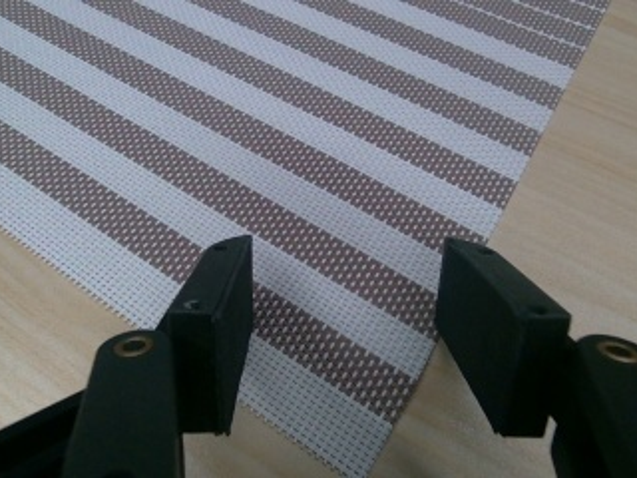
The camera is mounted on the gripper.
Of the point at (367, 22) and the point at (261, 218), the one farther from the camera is the point at (367, 22).
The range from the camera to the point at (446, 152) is fourteen centimetres.
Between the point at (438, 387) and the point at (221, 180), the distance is eight centimetres.
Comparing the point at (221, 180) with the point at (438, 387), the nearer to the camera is the point at (438, 387).
